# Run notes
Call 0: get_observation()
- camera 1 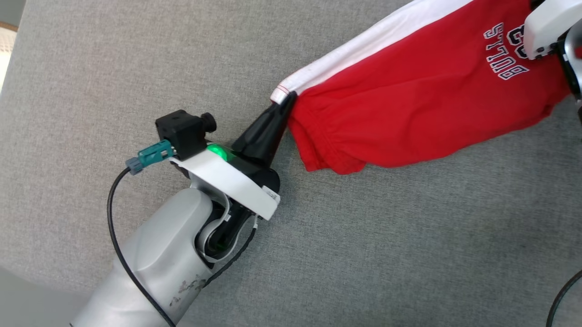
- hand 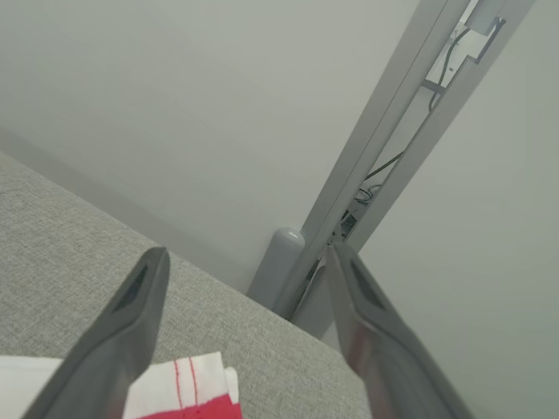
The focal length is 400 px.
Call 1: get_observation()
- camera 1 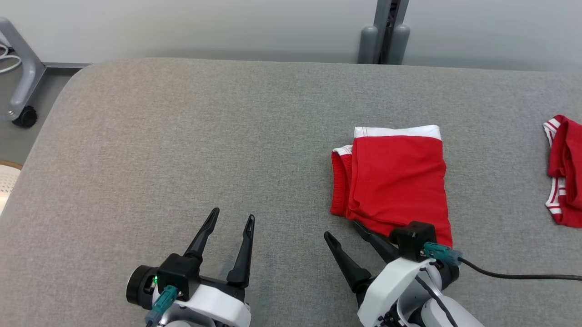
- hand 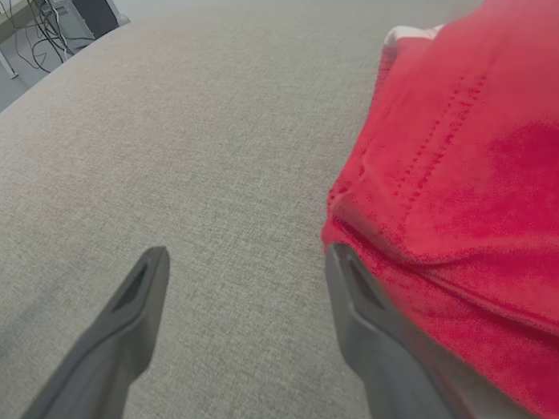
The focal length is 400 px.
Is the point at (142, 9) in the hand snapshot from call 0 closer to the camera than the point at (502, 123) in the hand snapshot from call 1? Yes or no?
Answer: no
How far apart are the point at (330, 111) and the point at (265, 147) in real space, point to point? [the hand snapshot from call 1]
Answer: approximately 0.043 m
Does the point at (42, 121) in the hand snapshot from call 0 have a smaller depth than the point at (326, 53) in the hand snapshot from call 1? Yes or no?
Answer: no
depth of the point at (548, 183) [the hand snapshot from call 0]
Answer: approximately 0.362 m
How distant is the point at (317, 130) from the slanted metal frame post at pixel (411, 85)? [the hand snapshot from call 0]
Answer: approximately 0.097 m
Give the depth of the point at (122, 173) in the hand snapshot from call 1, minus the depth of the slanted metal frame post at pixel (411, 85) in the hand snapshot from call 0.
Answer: -0.112 m
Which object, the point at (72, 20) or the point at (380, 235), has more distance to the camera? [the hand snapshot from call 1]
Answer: the point at (72, 20)
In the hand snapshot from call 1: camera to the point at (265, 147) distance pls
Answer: approximately 0.229 m
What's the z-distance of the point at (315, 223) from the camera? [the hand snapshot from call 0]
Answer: approximately 0.467 m
